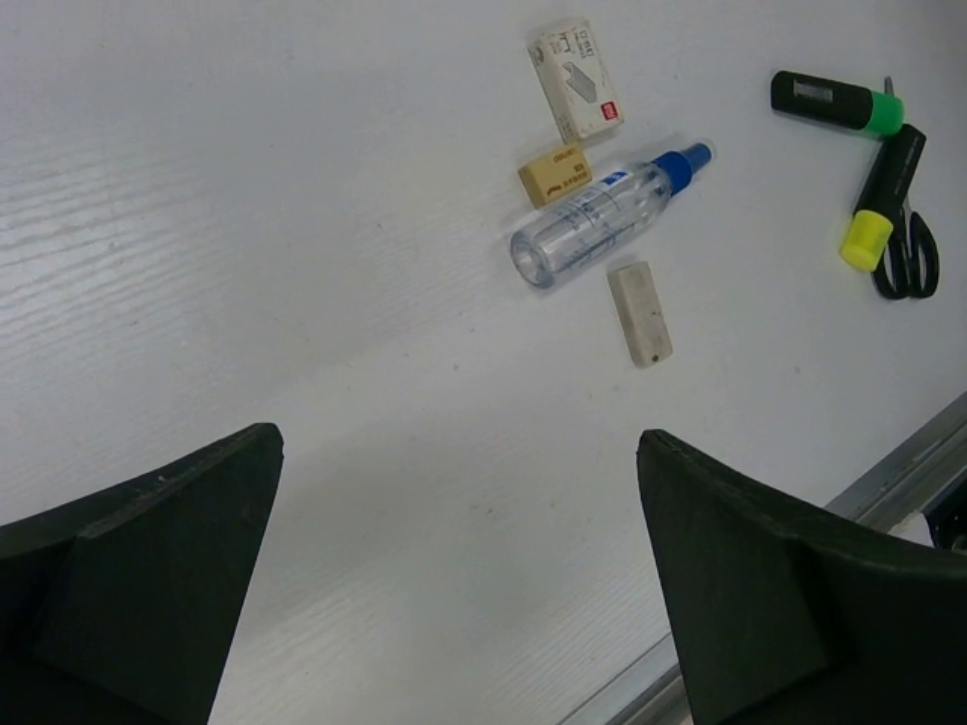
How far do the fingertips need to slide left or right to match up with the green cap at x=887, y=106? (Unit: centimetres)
27.5cm right, approximately.
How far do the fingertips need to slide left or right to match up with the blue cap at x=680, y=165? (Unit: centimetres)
11.1cm right, approximately.
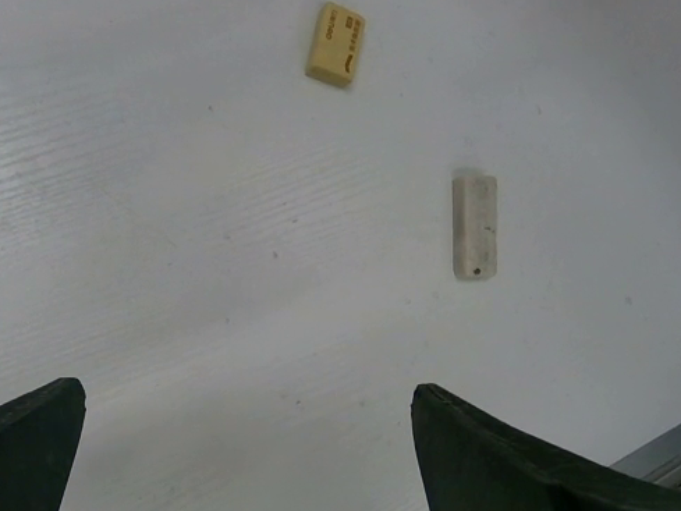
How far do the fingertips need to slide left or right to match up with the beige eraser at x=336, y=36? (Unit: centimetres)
3.9cm right, approximately.
